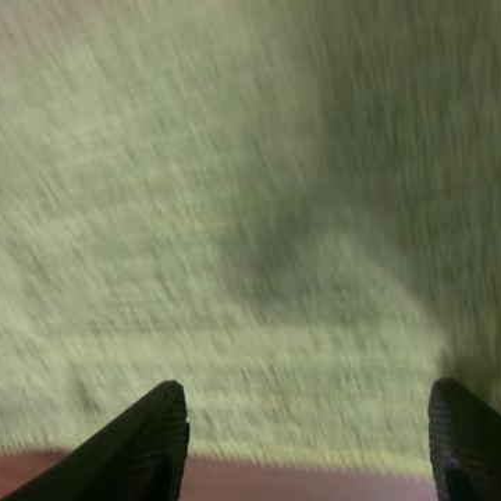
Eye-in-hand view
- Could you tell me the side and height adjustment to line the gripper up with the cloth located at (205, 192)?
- Needs 2.3 cm left and 3.9 cm up to point at the cloth.
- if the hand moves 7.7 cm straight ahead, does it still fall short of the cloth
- No.
